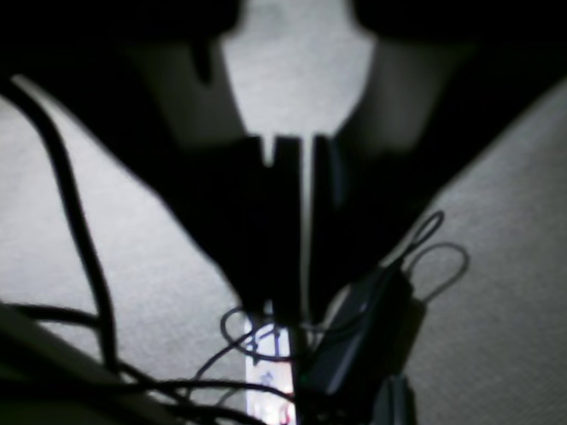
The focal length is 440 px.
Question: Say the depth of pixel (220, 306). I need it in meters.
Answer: 0.705 m

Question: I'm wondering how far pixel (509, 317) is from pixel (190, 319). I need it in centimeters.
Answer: 47.1 cm

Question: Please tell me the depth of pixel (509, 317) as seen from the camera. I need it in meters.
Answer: 0.580 m

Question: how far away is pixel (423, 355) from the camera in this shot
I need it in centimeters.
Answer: 57.1 cm

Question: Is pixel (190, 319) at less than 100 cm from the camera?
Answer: yep

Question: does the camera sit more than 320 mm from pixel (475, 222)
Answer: yep

